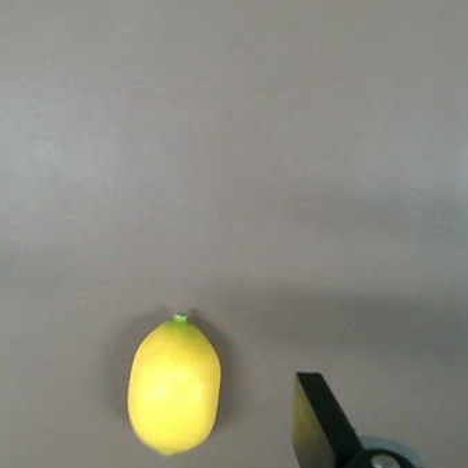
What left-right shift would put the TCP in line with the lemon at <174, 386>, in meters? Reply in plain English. Probably 0.013 m to the right.
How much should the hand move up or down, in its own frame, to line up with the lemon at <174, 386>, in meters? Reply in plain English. Move 0.078 m down.
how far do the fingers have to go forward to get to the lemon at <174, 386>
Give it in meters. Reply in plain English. 0.178 m along the approach axis.
